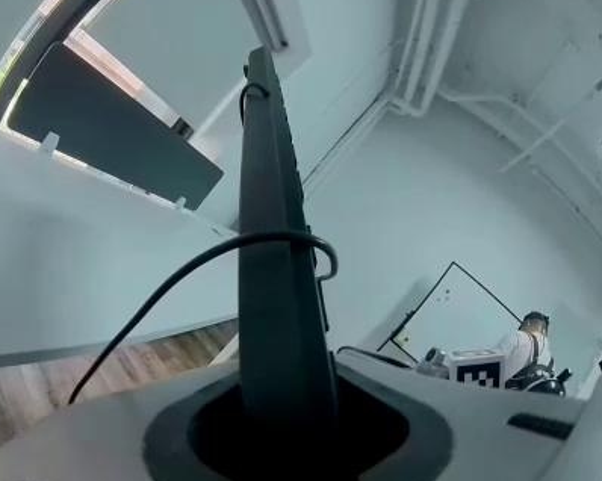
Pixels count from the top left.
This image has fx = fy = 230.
1. How far back from the lens is the point at (218, 201)?
[a] 1.2 m
[b] 3.5 m
[c] 2.1 m
[d] 0.7 m
a
2. What's the range from the camera to the point at (439, 201)?
[a] 2.1 m
[b] 3.9 m
a
3. Tell me which of the point at (394, 115) and the point at (360, 40) is more distant from the lens.
[a] the point at (360, 40)
[b] the point at (394, 115)
b
4. Work out how far the point at (176, 318) is from the camera's viewpoint.
[a] 0.2 m
[b] 0.3 m
b
5. Nearer to camera: the point at (360, 44), or the point at (357, 126)?
[a] the point at (360, 44)
[b] the point at (357, 126)
a
